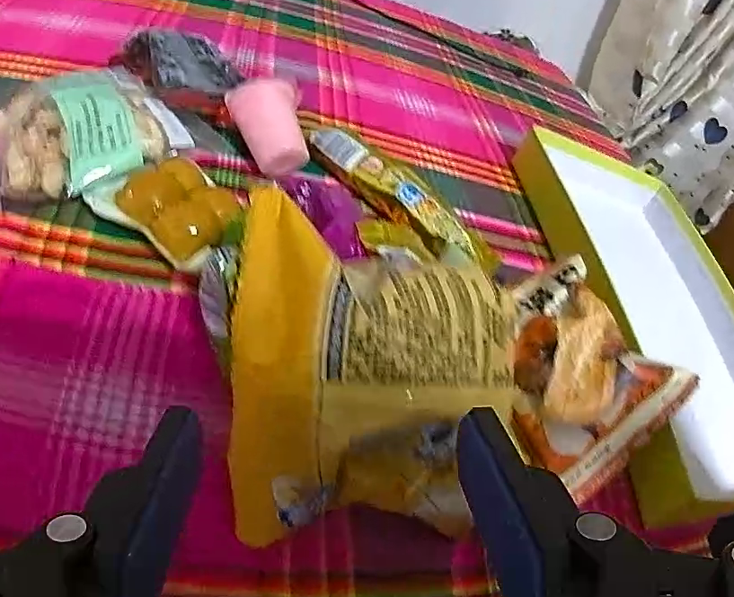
Looking at this photo, is the surface at (506,142) farther from the camera than the surface at (199,539)? Format: JSON -> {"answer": true}
Of the surface at (170,359) and the surface at (316,193), which is a longer way from the camera? Format: JSON -> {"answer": "surface at (316,193)"}
If I'm looking through this camera, how far away is the surface at (196,387)? (Unit: cm) Format: JSON -> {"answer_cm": 18.8}
Of the two, the surface at (70,183) and the surface at (116,427), which is closest to the camera? Format: JSON -> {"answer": "surface at (116,427)"}
Estimate how far the surface at (70,183) lies from the surface at (316,193) in the physical scene. (Unit: cm) Format: JSON -> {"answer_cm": 10.6}
Determine the distance from the surface at (199,539) to the surface at (506,142). (Unit: cm) Format: JSON -> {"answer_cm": 36.9}
